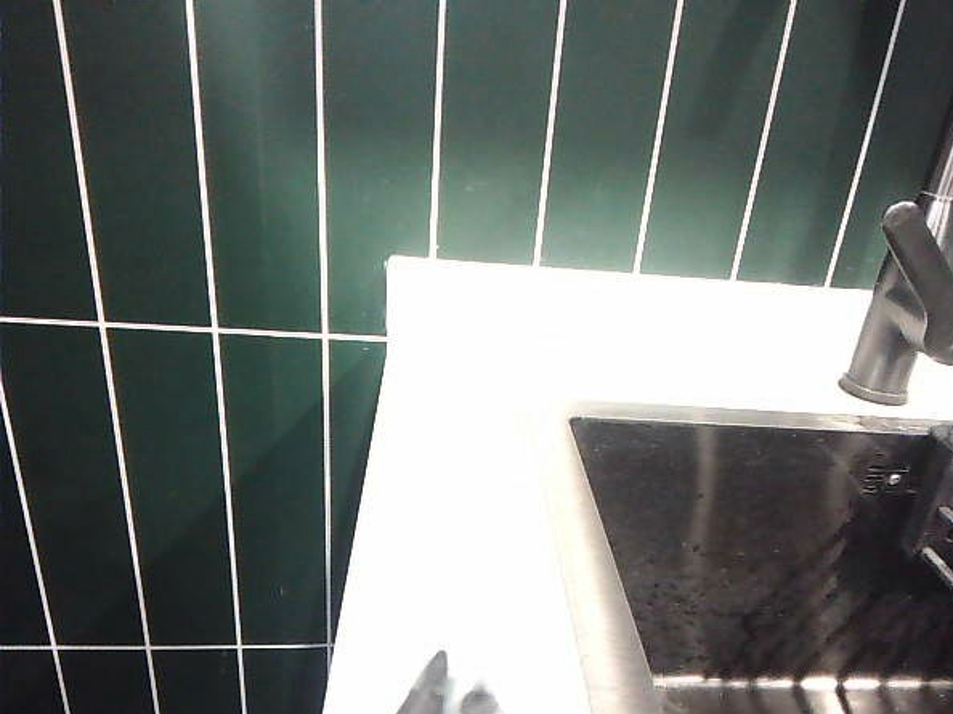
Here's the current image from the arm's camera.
the faucet near (921, 313) L/R: right
end effector to the faucet near (921, 313) axial (cm): 34.8
